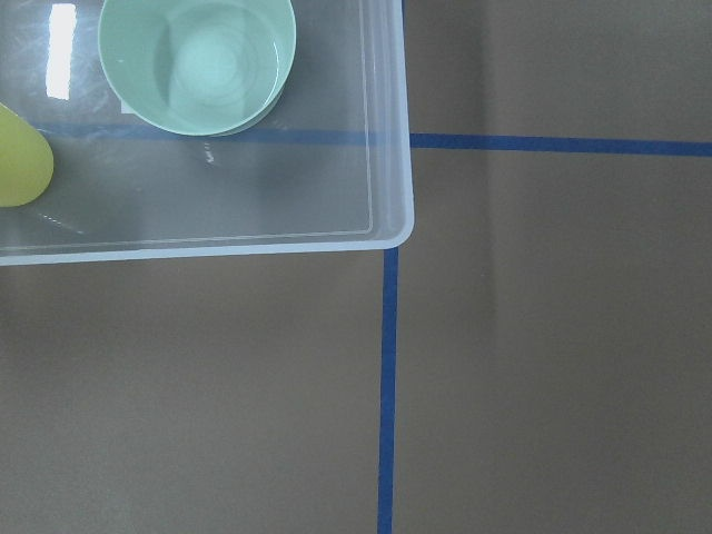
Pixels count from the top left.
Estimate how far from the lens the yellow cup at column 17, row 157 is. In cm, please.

30.8 centimeters

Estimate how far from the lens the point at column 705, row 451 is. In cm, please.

35.8 centimeters

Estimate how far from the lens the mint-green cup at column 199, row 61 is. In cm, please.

35.3 centimeters

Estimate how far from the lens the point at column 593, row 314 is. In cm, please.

35.7 centimeters

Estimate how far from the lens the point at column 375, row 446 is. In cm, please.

35.4 centimeters

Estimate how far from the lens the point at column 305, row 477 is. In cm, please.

35.2 centimeters

